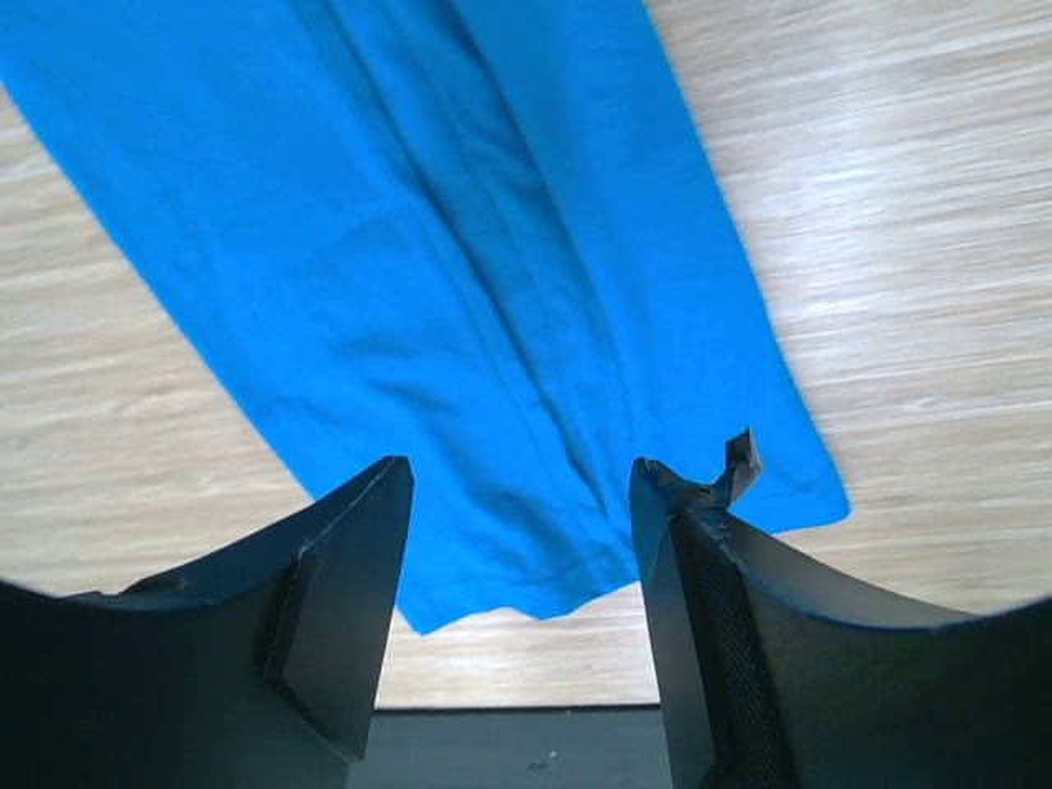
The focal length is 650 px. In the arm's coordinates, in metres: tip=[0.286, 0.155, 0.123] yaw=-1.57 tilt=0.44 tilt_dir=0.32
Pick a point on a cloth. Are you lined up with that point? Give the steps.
Cloth: pixel (433, 226)
Spot straight below the gripper: (563, 316)
Offset right in the picture ≈ -0.048 m
Offset up in the picture ≈ 0.034 m
Picture right, in the arm's axes = (cos(yaw), sin(yaw)) = (cos(-1.57), sin(-1.57)) = (0.001, -1.000)
Picture up, in the arm's axes = (-sin(yaw), cos(yaw)) = (1.000, 0.001)
Move = offset right · picture right + offset up · picture up = -0.048 · (0.001, -1.000) + 0.034 · (1.000, 0.001) = (0.034, 0.048) m
New position = tip + move = (0.286, 0.155) + (0.034, 0.048) = (0.320, 0.203) m
Length of the move = √(0.034² + 0.048²) = 0.059 m
Lined up (within 0.02 m)? 0.059 ≥ 0.02, so no
